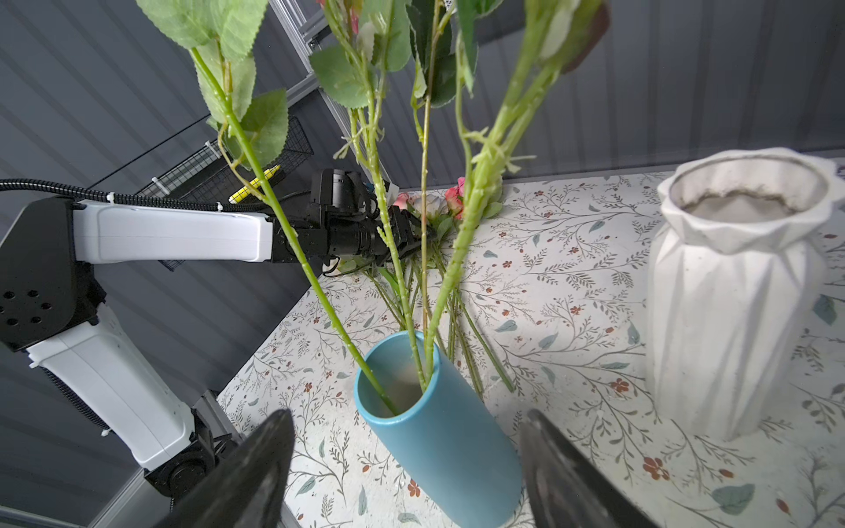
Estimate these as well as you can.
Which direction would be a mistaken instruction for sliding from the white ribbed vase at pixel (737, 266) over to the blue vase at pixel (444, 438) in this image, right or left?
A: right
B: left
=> A
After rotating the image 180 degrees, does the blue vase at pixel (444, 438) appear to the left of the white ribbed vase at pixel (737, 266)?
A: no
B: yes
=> A
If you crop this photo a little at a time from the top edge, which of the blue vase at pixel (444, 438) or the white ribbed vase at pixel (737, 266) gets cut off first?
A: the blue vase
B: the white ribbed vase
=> B
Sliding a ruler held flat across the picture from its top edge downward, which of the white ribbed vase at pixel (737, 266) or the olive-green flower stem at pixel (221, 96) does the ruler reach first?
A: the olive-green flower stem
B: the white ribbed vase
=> A
